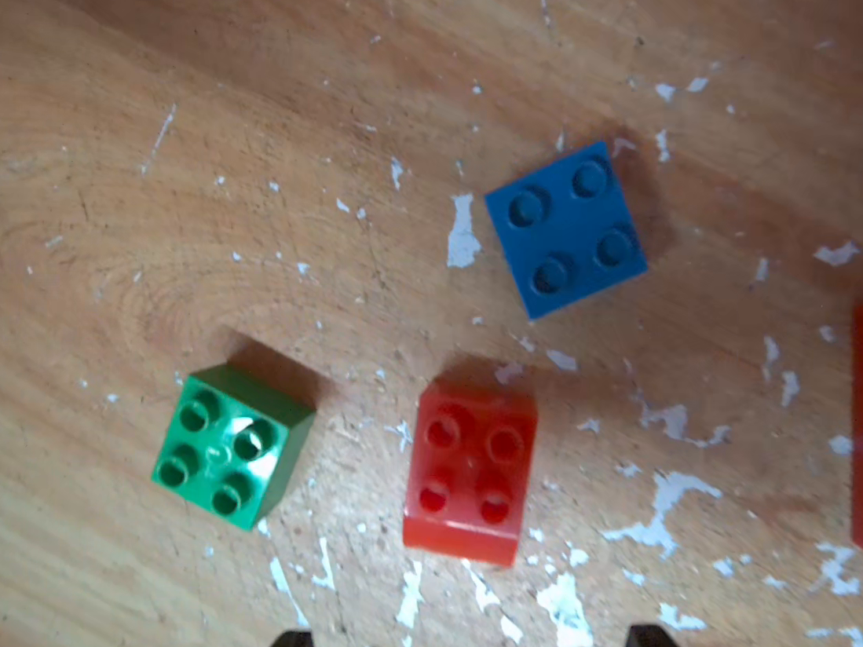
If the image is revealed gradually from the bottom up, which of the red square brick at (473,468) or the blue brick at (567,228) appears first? The red square brick
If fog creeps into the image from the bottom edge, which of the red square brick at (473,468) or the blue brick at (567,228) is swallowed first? The red square brick
